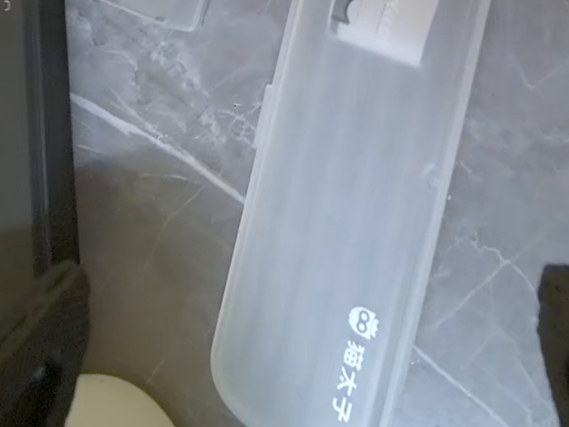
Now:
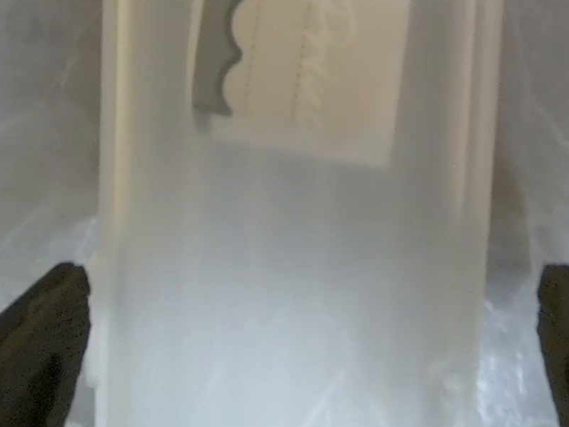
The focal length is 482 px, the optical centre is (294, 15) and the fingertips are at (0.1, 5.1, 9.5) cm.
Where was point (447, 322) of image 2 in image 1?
[435, 148]
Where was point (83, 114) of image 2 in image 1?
[273, 23]
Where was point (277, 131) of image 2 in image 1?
[368, 34]
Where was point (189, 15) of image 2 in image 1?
out of view
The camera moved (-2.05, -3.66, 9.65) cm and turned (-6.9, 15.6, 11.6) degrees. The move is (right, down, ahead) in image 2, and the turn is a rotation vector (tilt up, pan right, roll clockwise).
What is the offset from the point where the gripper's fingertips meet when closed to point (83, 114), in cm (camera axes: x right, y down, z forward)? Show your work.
Same point in image 1: (273, 23)
Lens distortion: small
With the camera's turn undone = (273, 23) rotated by (6.9, -15.6, -11.6) degrees = (133, -18)
Shift in y = -18 - 114 = -132 px
Pixels from centre = -18 - 15 = -33 px
Depth = (focal length * move down - pixels from centre * move ahead) / shift = (482 * (-3.66) - (-33) * 9.65) / (-132) = (-1764.12 - (-318.45)) / (-132) = -1445.67 / (-132) = 11.0 cm
Right of the camera = (x - centre x) * depth / focal length = (83 - 294) * 11.0 / 482 = -4.8 cm
Down from the camera = (y - centre y) * depth / focal length = (114 - 15) * 11.0 / 482 = 2.3 cm
From the fingertips = (right, down, depth) - fingertips = (-4.8, 2.3, 11.0) - (0.1, 5.1, 9.5) = (-4.9, -2.8, 1.5) cm
Is that point where the fingertips would close? no
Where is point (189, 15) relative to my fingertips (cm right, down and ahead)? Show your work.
Same point in image 1: out of view, so can't triangulate
Estimated depth ≈ 10.9 cm
Right of the camera = (x - centre x) * depth / focal length = (189 - 294) * 10.9 / 482 = -2.4 cm
Down from the camera = (y - centre y) * depth / focal length = (15 - 15) * 10.9 / 482 = 0.0 cm
From the fingertips = (right, down, depth) - fingertips = (-2.4, 0.0, 10.9) - (0.1, 5.1, 9.5) = (-2.5, -5.1, 1.4) cm
Is that point where the fingertips would close? no
